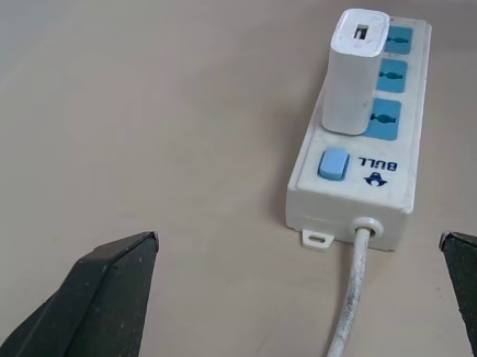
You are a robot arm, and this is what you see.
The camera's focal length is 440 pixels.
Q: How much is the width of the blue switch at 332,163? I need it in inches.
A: 0.5in.
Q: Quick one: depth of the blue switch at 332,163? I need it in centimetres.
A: 20.3cm.
